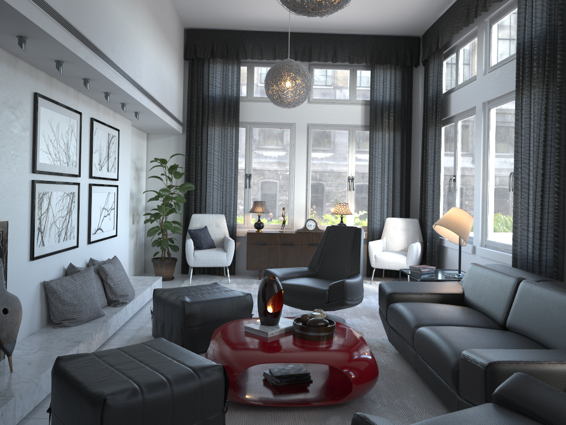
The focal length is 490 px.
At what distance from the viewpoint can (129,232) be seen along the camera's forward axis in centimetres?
589

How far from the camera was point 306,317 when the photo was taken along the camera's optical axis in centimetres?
278

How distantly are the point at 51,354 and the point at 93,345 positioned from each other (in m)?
0.48

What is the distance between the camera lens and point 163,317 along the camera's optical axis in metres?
3.48

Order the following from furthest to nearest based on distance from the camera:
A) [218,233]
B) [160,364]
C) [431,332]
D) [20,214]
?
1. [218,233]
2. [20,214]
3. [431,332]
4. [160,364]

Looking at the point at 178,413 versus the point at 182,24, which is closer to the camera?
the point at 178,413

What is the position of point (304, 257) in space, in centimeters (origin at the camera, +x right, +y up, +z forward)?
(27, -82, 625)

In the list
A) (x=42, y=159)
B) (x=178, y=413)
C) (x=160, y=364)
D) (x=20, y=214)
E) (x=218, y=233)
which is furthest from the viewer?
(x=218, y=233)

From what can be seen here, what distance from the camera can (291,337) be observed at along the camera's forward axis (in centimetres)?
272

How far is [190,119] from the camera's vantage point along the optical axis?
6594mm

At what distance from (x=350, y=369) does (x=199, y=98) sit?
4.85 meters

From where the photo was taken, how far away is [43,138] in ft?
10.8

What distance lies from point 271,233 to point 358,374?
3.84 metres

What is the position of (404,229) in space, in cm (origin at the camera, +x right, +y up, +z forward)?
(160, -48, 644)

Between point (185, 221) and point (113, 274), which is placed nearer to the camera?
point (113, 274)

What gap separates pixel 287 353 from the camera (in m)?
2.50

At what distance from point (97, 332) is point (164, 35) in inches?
131

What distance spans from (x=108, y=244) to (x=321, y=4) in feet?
11.0

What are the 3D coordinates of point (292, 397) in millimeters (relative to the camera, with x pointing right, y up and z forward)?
(52, -1091, 2619)

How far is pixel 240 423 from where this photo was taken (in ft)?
7.68

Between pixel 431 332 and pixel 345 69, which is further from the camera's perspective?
pixel 345 69

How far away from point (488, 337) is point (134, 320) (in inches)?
113

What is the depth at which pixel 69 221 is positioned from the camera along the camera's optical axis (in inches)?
148
